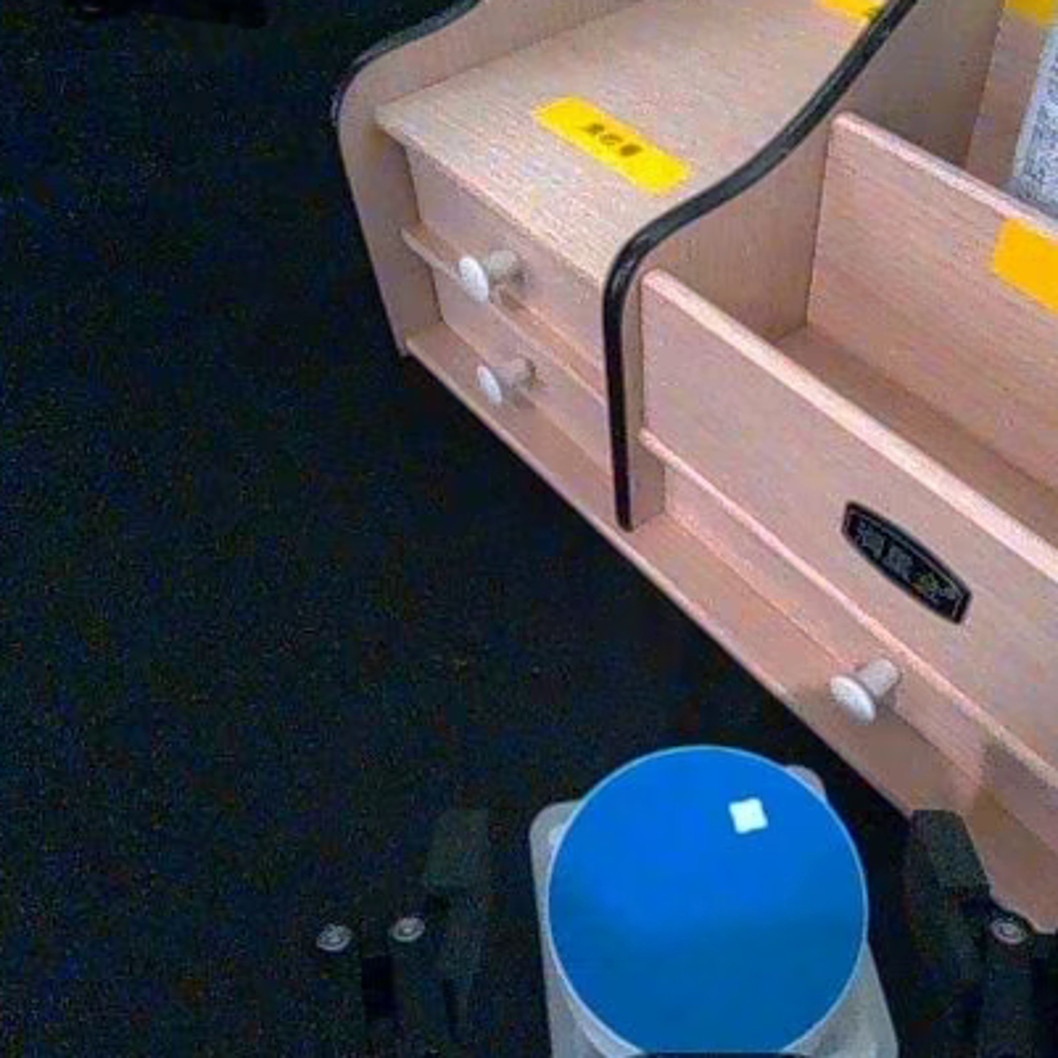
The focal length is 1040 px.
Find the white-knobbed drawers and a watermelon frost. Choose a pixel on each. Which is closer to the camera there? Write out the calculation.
White-knobbed drawers: at (866, 682), depth ≈ 23.1 cm
Watermelon frost: at (705, 898), depth ≈ 17.1 cm
Depths: 17.1 < 23.1
Closer: watermelon frost
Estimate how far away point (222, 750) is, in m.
0.249
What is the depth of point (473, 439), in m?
0.313
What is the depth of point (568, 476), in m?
0.296
